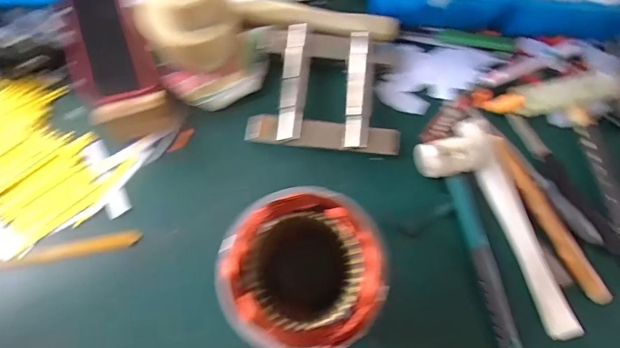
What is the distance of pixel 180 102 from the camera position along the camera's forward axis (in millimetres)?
549

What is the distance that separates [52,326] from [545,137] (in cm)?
70.7

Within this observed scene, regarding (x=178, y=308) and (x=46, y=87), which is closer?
(x=178, y=308)

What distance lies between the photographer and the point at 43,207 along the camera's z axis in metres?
0.50

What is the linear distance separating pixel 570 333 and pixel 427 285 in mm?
177

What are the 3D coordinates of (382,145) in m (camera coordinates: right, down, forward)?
(0.098, -0.038, 0.508)

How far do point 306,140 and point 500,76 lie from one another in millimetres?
312

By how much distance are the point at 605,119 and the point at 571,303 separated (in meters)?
0.27

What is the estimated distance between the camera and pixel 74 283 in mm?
470

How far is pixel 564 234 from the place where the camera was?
1.653 ft

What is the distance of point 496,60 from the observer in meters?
0.56

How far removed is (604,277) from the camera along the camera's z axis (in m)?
0.49

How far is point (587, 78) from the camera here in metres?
0.55

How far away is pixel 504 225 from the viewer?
20.16 inches

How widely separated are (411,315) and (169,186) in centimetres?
36.6

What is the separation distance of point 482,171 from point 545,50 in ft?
0.75

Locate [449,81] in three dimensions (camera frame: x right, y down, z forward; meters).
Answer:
(0.213, -0.142, 0.578)

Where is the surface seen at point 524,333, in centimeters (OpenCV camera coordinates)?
(26.9, 20.1, 47.4)

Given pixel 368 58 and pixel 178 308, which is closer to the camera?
pixel 178 308

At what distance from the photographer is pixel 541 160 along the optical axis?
0.54 meters
